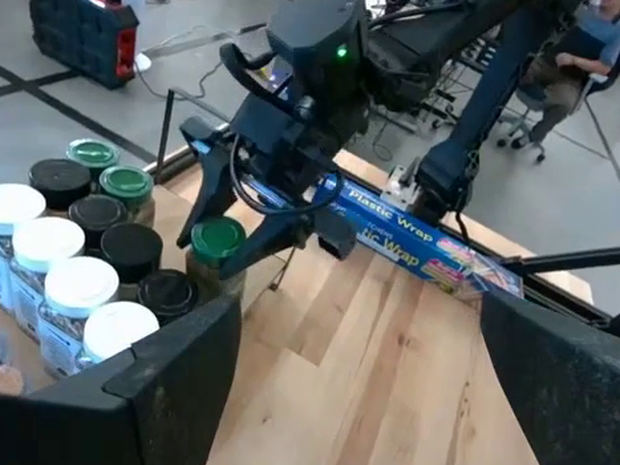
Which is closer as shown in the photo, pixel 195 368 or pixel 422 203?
pixel 195 368

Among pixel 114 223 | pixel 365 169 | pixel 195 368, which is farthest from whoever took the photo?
pixel 365 169

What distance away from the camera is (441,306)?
2.108ft

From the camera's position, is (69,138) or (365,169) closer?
(365,169)

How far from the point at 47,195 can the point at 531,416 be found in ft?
1.217

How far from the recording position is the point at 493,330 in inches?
3.89

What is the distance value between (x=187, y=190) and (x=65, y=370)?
359 millimetres

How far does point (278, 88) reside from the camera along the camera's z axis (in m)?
0.333

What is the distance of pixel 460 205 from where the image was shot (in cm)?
68.0

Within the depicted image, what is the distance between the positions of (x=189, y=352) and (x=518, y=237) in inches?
111.64

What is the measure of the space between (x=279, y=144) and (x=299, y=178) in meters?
0.040

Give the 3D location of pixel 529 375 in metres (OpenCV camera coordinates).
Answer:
(0.044, 0.028, 0.084)

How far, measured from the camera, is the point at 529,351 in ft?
0.276

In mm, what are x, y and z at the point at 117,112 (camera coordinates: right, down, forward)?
(-1012, -632, 2275)

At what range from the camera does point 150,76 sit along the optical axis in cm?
268.2

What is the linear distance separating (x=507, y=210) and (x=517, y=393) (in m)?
3.010

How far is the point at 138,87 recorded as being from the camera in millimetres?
2549

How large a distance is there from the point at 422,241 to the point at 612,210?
361.4 cm

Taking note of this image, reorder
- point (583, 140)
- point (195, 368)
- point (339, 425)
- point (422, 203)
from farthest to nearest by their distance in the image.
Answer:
point (583, 140) > point (422, 203) > point (339, 425) > point (195, 368)

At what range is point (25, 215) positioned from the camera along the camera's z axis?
31.8 cm

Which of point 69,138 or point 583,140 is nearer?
point 69,138

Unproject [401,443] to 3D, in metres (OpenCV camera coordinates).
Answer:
(0.098, 0.225, 0.454)

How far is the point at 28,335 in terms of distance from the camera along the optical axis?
14.04 inches
